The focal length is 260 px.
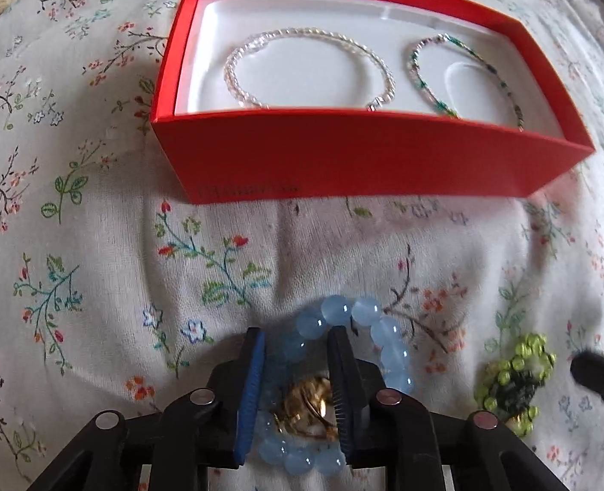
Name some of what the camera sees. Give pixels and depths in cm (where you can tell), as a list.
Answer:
- blue bead bracelet [385,347]
- red box [368,163]: 10.6 cm

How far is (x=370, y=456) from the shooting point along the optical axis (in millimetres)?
61

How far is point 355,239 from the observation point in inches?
4.93

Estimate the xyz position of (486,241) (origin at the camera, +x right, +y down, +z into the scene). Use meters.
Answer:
(0.088, -0.002, 0.132)

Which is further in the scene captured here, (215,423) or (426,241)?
(426,241)

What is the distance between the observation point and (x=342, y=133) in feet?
0.29

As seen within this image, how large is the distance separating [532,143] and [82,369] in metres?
0.20

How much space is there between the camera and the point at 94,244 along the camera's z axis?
0.11m

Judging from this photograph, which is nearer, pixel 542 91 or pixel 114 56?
pixel 542 91

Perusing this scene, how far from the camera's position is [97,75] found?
13.4 centimetres

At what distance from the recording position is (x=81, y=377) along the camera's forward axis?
97mm

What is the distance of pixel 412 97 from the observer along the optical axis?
0.11 m

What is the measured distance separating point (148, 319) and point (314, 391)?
6.8cm

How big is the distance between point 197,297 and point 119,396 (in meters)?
0.05

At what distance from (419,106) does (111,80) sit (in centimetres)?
15.9

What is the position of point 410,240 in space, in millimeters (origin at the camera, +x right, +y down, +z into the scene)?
(46, -2, 127)

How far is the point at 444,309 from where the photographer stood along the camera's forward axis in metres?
0.12

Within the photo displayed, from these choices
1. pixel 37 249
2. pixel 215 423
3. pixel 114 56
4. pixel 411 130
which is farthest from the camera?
pixel 114 56
